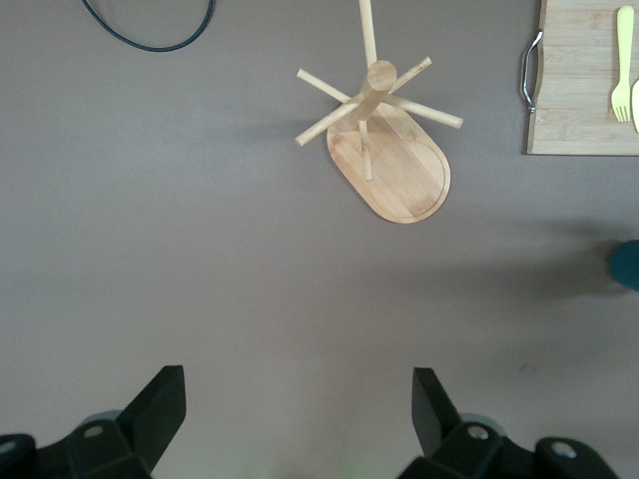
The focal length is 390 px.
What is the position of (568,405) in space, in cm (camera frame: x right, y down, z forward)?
(43.2, 28.4, 67.3)

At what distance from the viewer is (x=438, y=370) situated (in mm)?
665

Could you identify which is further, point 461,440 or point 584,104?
point 584,104

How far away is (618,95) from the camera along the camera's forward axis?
567mm

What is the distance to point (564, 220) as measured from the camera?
0.62 meters

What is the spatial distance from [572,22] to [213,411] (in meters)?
0.84

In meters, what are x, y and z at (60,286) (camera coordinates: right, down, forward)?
(-0.441, 0.072, 0.645)

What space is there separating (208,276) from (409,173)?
0.37 meters

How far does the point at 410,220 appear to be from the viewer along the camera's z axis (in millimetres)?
611

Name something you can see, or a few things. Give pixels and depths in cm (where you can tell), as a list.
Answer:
- cup (627, 265)
- rack (393, 161): 59.7 cm

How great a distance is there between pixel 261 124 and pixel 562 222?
50.5 cm

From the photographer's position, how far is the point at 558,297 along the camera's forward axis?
64.1 centimetres

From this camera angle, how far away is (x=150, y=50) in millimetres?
582

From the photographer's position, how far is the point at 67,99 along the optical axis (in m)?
0.59

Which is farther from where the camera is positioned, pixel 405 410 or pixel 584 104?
pixel 405 410

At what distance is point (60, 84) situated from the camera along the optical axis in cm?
59.1

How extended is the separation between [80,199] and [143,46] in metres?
0.26

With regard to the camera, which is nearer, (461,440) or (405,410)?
(461,440)
